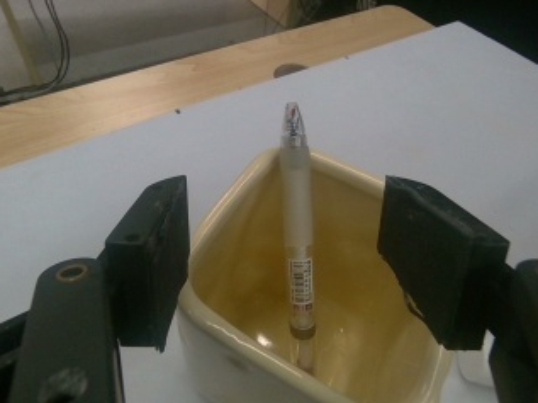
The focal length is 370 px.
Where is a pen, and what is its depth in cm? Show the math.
Location: (294, 143)
Opposite edges: (283, 237), (310, 236)
Apparent span = √((310 - 283)² + (237 - 236)²) = 27 px
Actual span ≈ 1.0 cm
Depth = focal length × actual span / apparent span = 370 × 1.0 / 27 = 13.7 cm
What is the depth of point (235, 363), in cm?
10.1
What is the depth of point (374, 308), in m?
0.176
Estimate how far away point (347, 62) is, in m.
0.397
